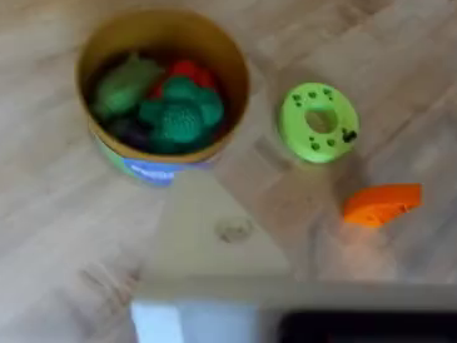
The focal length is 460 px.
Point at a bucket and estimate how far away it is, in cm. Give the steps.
Position in the image: (173, 35)
Opposite edges: (91, 130), (237, 46)
Size in the image = √((237 − 91)² + (130 − 46)²) = 168 px
Actual size ≈ 13.9 cm
Distance from the camera = focal length × actual size / size in the image = 460 × 13.9 / 168 = 38.1 cm
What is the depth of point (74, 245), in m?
0.385
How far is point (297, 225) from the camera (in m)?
0.450
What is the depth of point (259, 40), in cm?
53.2
